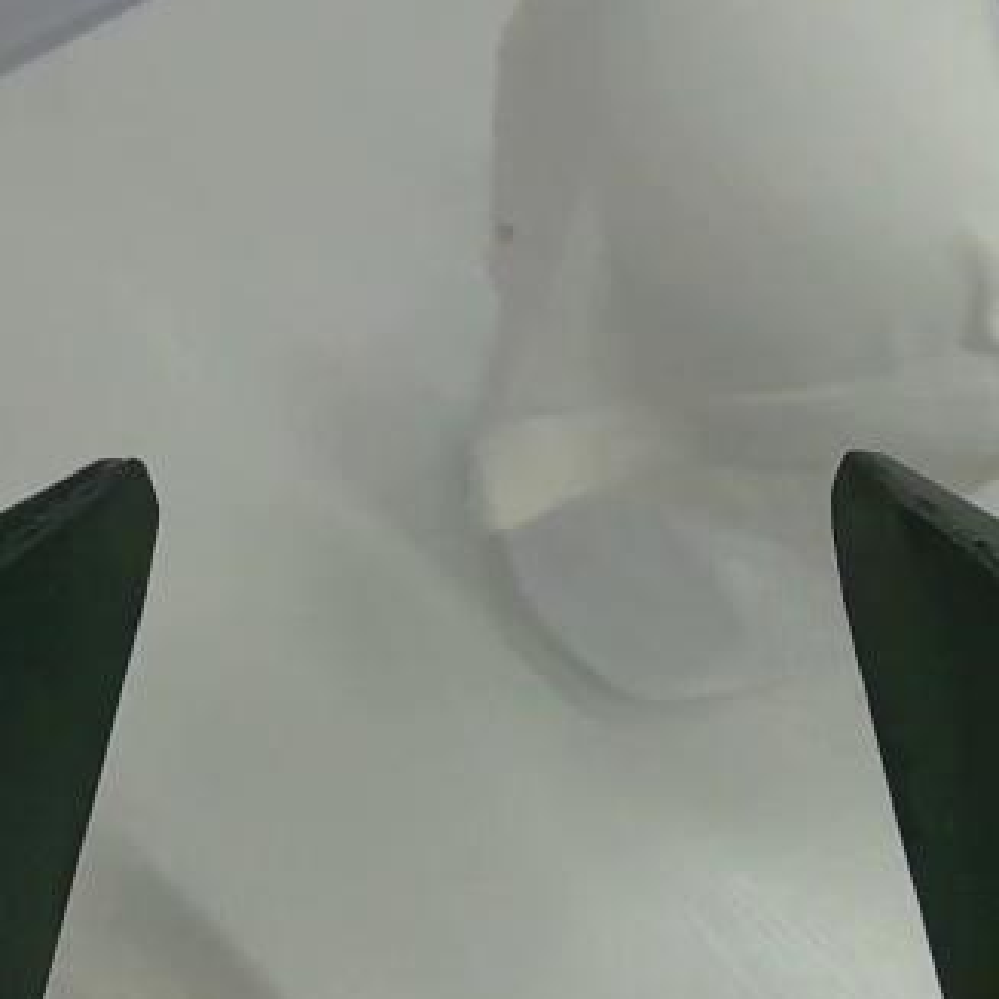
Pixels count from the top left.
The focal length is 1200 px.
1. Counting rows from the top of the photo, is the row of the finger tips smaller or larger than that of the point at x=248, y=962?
smaller
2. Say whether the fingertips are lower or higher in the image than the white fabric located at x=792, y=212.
lower
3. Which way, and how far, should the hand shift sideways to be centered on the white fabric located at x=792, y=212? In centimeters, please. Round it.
5 centimeters right
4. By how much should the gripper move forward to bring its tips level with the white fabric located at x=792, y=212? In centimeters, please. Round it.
7 centimeters
